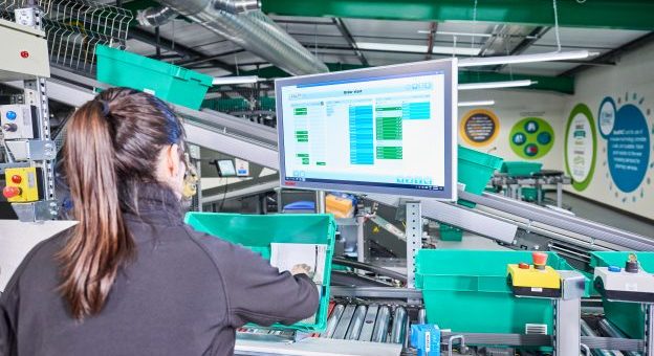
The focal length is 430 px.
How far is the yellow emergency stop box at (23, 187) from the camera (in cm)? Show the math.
Opposite edges: (3, 188), (38, 188)
Actual size ≈ 13.3 cm
Apparent size = 38 − 3 = 35 px
Depth = focal length × actual size ÷ apparent size = 430 × 13.3 ÷ 35 = 163.4 cm
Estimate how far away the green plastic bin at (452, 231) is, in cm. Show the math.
Opposite edges: (438, 232), (463, 232)
Actual size ≈ 31.2 cm
Apparent size = 463 − 438 = 25 px
Depth = focal length × actual size ÷ apparent size = 430 × 31.2 ÷ 25 = 536.6 cm
